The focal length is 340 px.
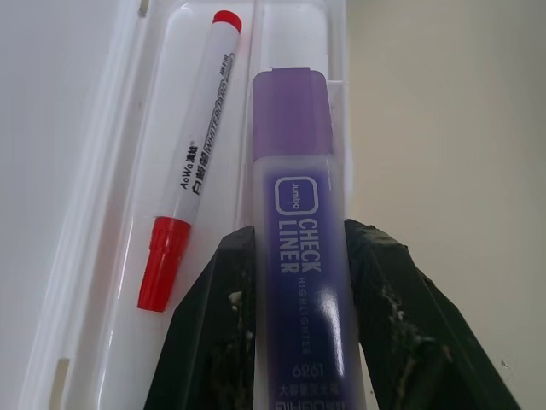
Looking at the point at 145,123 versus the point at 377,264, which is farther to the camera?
the point at 145,123

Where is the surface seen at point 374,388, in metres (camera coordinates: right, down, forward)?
(0.021, 0.038, 0.070)

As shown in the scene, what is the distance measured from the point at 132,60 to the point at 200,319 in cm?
13.9

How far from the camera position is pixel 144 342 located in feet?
0.40

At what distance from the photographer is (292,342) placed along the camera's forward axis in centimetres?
7.5

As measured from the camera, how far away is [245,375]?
64 mm

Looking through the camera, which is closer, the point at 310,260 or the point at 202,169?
the point at 310,260

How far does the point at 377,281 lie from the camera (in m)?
0.07

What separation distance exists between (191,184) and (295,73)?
56mm

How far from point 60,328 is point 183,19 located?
0.15 meters

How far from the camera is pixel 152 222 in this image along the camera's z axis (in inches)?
5.27

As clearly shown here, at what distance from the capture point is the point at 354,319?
8.0 cm

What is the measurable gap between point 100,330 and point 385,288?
0.11 metres

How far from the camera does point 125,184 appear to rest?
5.38 inches

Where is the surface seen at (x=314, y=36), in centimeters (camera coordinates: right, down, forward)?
(2.0, -8.1, 15.8)

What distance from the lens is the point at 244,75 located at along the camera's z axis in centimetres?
15.3

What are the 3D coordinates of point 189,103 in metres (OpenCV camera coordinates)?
(-0.036, -0.045, 0.145)

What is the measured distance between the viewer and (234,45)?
0.497ft

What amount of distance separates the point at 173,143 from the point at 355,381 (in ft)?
0.37

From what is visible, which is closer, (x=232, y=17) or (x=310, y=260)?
(x=310, y=260)

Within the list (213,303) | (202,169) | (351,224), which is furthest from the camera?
(202,169)

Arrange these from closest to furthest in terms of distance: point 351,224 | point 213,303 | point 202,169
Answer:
point 213,303
point 351,224
point 202,169

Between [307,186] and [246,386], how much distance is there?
0.162 feet
